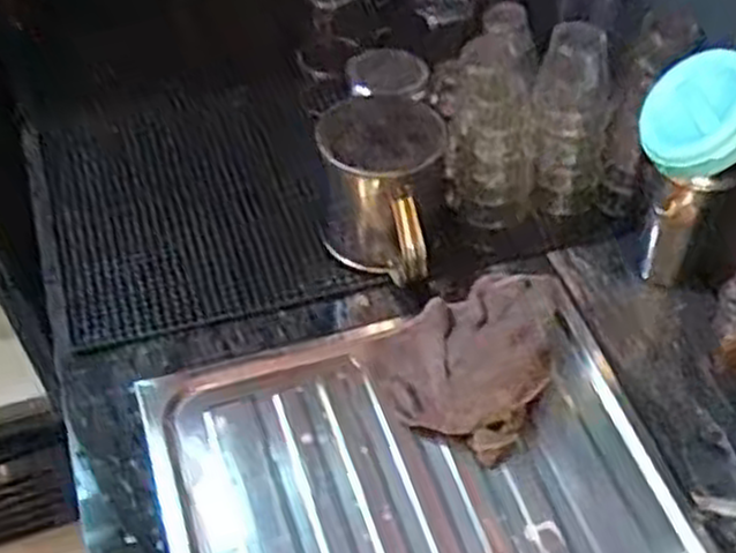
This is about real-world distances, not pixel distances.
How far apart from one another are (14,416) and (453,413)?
0.926 metres

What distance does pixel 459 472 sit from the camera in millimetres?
733

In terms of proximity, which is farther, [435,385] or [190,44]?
[190,44]

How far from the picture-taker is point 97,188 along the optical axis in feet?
2.935

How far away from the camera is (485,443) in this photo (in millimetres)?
725

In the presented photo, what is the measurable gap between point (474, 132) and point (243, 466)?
359mm

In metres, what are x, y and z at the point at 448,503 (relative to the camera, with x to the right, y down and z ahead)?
(0.064, 0.182, 0.713)

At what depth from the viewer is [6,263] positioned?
1185mm

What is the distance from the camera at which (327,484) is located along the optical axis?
0.733m

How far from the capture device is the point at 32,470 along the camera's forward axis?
1461 mm

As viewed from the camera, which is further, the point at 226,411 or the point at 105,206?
the point at 105,206

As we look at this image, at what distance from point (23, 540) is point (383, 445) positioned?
1.014 metres

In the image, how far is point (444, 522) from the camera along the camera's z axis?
2.305ft

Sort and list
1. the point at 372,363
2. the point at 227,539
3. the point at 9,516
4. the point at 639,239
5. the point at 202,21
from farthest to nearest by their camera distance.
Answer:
the point at 9,516 > the point at 202,21 > the point at 639,239 > the point at 372,363 > the point at 227,539

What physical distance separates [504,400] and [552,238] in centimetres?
23.7

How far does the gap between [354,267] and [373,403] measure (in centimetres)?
17.4

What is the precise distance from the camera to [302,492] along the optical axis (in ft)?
2.401

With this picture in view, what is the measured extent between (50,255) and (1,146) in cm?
29.7

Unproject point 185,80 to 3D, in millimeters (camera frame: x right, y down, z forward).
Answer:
(-264, -282, 1398)

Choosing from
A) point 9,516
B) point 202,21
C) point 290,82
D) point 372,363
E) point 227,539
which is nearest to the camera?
point 227,539

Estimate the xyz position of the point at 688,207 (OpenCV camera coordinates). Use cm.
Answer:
(28.7, -6.1, 80.7)

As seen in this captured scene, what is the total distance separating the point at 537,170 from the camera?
33.48 inches

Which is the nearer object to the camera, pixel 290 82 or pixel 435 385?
pixel 435 385
